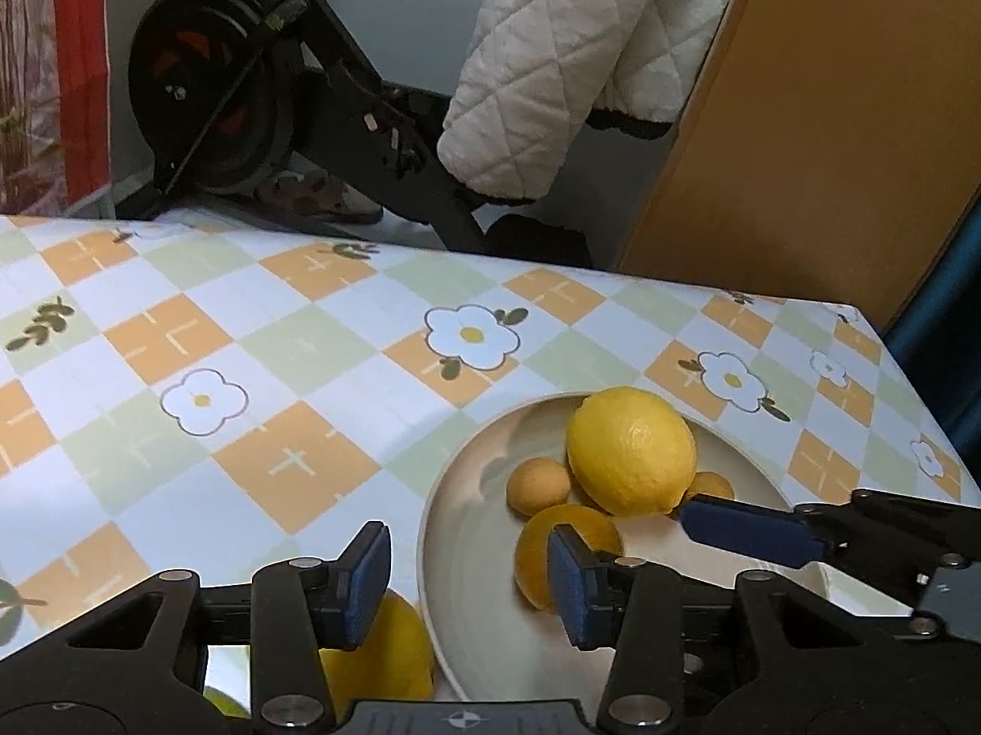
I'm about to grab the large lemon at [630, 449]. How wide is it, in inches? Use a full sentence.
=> To grasp the large lemon at [630, 449], the gripper must open about 2.2 in.
